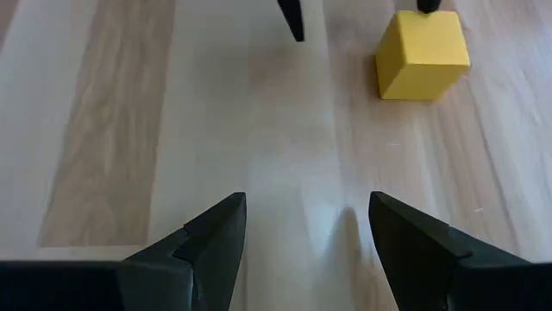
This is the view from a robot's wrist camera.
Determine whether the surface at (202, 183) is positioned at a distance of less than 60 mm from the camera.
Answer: No
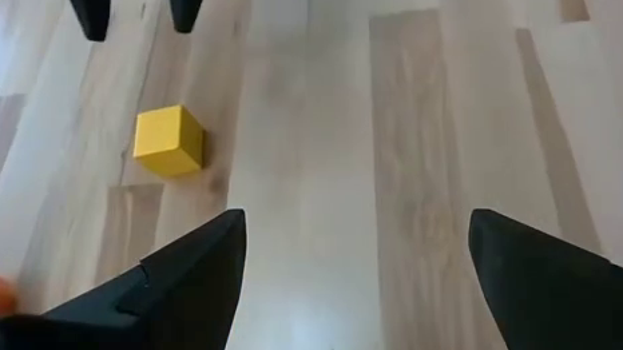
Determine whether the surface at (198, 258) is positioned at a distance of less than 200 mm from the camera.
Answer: Yes
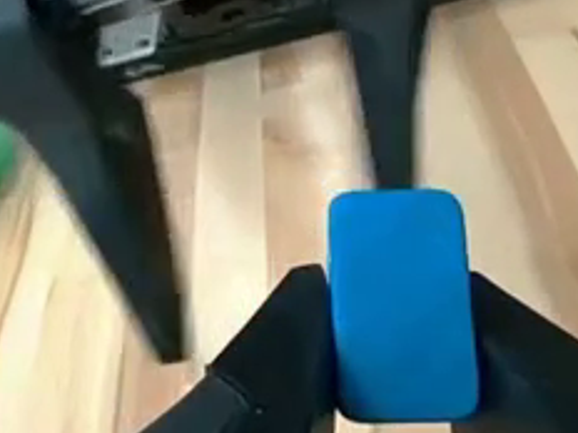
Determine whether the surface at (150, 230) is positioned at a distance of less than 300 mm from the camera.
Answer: Yes
